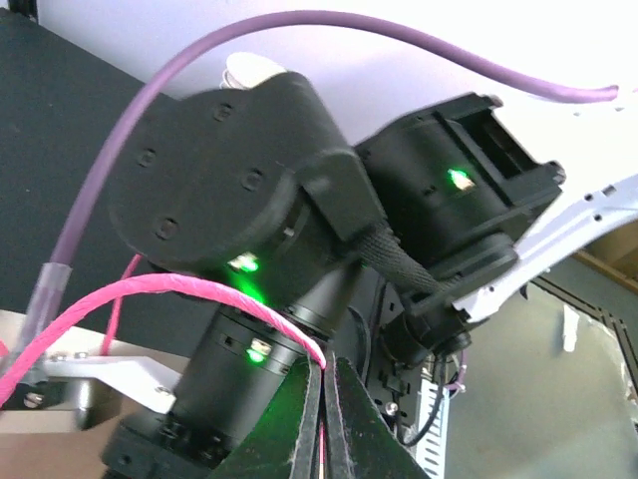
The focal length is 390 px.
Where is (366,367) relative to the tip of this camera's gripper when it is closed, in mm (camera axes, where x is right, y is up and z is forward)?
(56, -122, 390)

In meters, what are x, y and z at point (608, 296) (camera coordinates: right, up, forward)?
(1.864, -0.351, 2.506)

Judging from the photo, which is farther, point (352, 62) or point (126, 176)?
point (352, 62)

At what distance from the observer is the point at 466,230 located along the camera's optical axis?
15.1 centimetres

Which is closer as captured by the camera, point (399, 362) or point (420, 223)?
point (420, 223)

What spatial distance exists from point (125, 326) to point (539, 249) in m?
0.41

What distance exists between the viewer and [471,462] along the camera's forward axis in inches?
18.76

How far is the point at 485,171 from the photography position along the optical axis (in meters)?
0.16

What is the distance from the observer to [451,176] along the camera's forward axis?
0.525 feet

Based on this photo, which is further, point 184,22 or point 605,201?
point 184,22

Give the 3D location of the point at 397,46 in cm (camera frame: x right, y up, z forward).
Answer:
(11.4, 29.1, 57.8)

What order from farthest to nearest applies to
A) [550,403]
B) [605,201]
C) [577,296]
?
[577,296] → [550,403] → [605,201]

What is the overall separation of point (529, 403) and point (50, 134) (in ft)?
2.54

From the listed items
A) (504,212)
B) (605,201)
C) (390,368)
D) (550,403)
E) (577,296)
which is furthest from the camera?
(577,296)

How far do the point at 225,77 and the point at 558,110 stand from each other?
1.259 ft

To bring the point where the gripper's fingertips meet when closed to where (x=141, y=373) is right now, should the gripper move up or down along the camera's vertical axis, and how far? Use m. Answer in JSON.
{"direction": "down", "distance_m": 0.022}

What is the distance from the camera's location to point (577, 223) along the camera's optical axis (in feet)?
1.09

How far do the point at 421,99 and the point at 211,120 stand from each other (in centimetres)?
57.1

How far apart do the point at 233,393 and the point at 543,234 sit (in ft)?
1.01

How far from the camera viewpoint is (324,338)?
176 mm

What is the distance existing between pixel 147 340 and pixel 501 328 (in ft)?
1.79

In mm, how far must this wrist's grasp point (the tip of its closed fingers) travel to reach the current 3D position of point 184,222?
57

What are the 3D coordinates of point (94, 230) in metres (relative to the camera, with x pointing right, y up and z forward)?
(-0.266, 0.015, 0.456)

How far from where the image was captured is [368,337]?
516mm

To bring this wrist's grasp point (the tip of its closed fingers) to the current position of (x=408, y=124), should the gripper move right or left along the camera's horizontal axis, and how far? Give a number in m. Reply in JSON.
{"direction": "right", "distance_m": 0.039}

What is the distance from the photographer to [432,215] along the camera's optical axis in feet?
0.52

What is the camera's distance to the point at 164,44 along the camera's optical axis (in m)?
0.67
